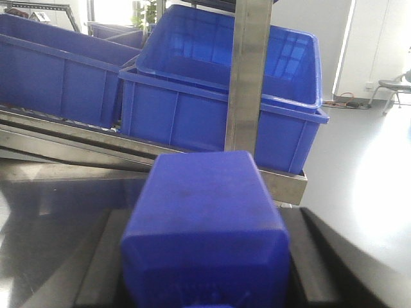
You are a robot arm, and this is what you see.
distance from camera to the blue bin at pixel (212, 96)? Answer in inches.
26.9
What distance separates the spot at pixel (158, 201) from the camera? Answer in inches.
3.4
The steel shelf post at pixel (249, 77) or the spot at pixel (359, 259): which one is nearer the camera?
spot at pixel (359, 259)
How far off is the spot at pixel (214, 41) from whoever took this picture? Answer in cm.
90.6
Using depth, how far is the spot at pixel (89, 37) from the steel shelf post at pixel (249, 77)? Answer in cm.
57.1
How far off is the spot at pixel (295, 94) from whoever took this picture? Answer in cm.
88.5
